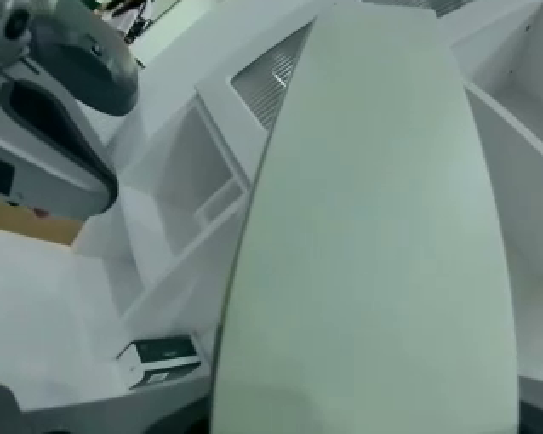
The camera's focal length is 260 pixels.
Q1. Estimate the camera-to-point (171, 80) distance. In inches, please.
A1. 43.9 in.

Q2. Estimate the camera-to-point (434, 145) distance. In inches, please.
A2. 2.5 in.

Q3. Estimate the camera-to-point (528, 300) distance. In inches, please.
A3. 11.2 in.

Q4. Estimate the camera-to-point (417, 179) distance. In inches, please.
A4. 2.4 in.

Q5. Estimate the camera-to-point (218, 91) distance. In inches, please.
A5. 18.2 in.

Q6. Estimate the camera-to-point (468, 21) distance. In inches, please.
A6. 10.7 in.

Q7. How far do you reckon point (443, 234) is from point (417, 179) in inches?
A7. 0.7 in.

